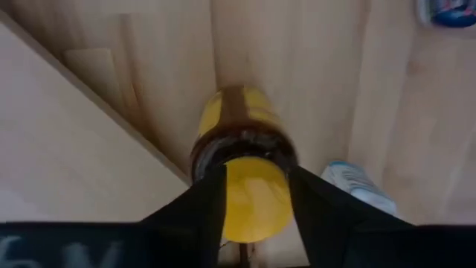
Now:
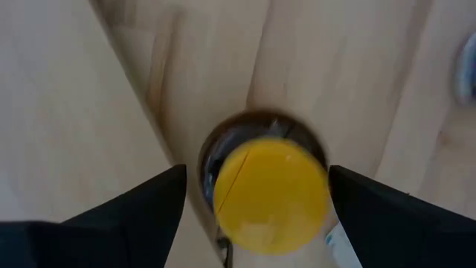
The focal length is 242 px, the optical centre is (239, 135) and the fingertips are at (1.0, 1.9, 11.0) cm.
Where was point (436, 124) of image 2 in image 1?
[403, 54]
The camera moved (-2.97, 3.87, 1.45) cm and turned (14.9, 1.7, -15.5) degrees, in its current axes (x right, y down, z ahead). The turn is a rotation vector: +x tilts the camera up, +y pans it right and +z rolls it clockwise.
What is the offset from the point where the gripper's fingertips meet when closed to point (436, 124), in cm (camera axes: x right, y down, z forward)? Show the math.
In image 1: (403, 54)
Lens distortion: small
Corrected for the turn = (403, 54) rotated by (-14.9, -1.7, 15.5) degrees = (395, 163)
Disparity in x = 395 - 436 = -41 px
Pixels from centre = 395 - 239 = 156 px
Depth = (focal length * move right - pixels from centre * move ahead) / disparity = (242 * (-2.97) - 156 * 1.45) / (-41) = (-718.74 - 226.2) / (-41) = -944.94 / (-41) = 23.0 cm
Right of the camera ≈ 19.0 cm
Down from the camera ≈ -1.1 cm
From the fingertips = (right, down, depth) - fingertips = (19.0, -1.1, 23.0) - (1.0, 1.9, 11.0) = (18.0, -3.0, 12.0) cm
Between the fingers? no
